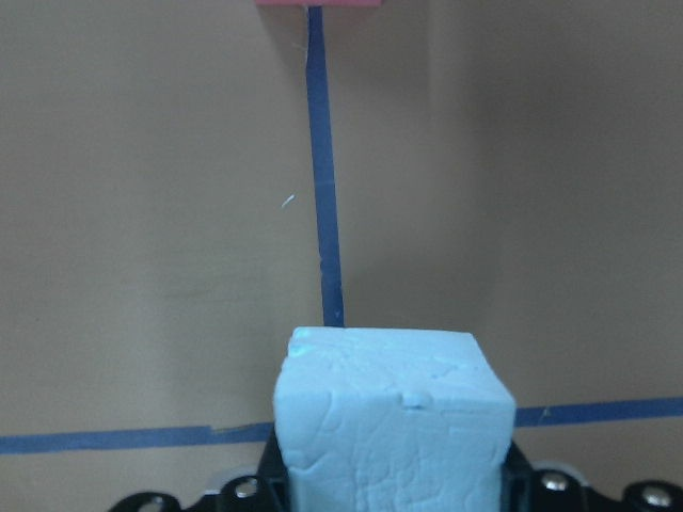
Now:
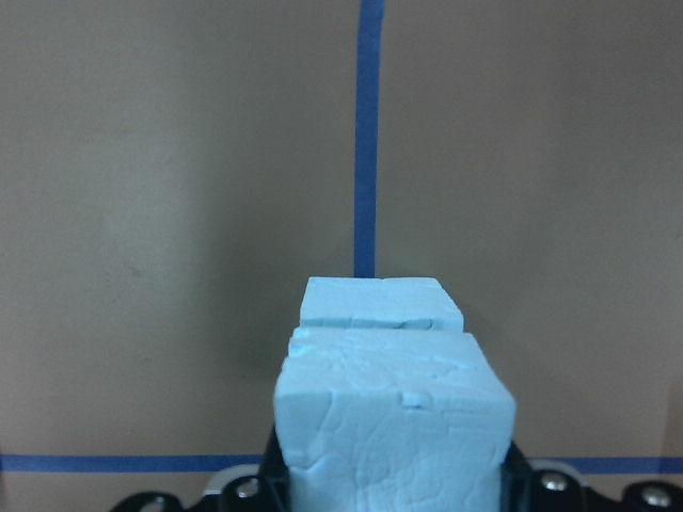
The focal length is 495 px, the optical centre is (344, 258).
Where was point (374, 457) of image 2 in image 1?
moved
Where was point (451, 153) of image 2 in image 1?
out of view
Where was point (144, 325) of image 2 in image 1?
out of view
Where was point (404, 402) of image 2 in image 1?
moved
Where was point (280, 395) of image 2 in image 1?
moved
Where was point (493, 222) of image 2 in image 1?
out of view
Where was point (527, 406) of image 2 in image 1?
out of view
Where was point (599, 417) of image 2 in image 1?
out of view
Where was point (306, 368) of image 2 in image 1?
moved
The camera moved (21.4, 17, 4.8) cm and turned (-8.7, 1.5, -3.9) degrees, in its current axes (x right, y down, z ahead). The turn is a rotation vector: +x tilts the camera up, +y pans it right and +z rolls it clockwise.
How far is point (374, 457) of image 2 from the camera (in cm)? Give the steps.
Same point in image 1: it moved, so can't triangulate
Depth by eye ~ 12.8 cm
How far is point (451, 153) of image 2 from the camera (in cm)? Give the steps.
Same point in image 1: out of view, so can't triangulate
Depth by eye ~ 22.4 cm
